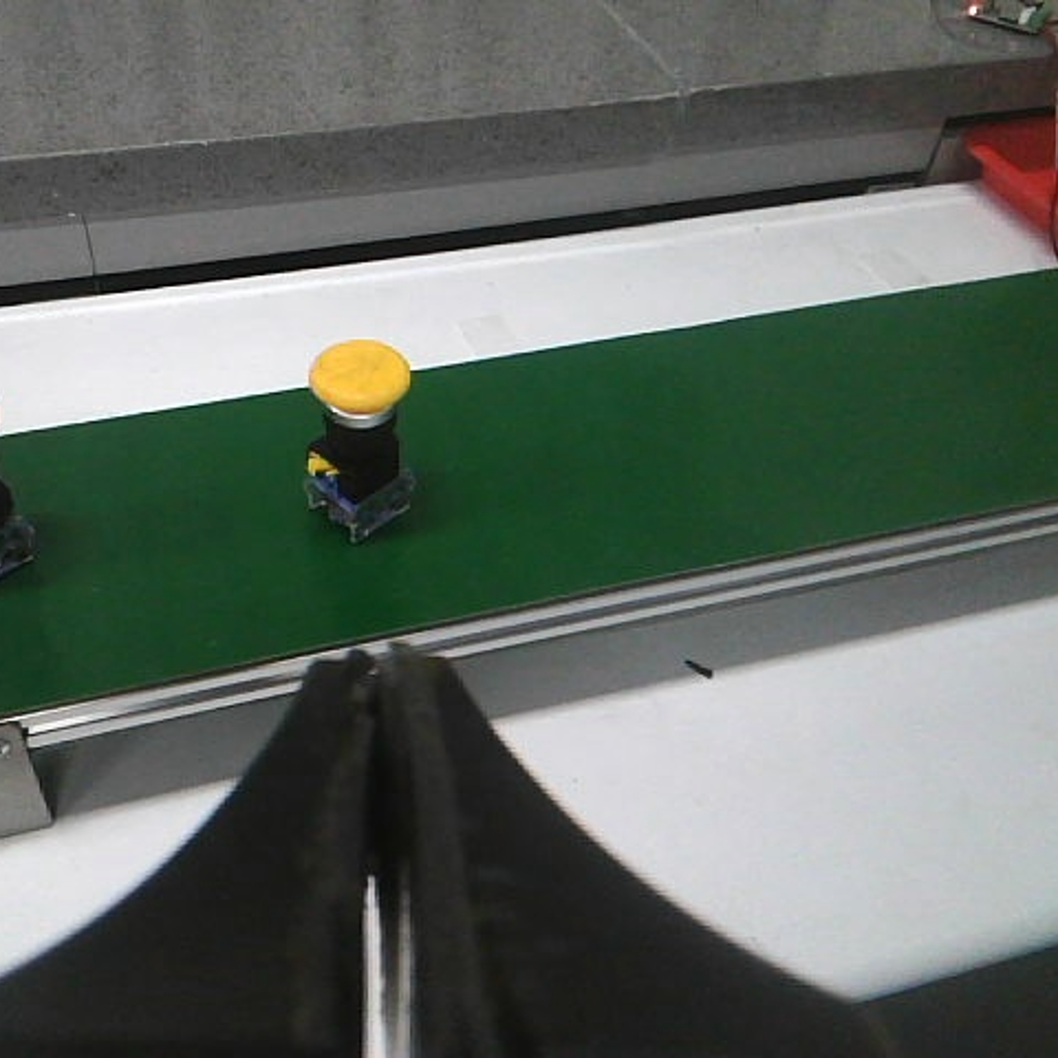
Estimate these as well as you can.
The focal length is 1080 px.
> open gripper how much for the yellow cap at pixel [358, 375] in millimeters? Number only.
36
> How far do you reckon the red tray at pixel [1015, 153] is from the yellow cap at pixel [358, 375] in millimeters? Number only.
623
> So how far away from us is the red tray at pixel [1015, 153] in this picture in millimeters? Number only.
769
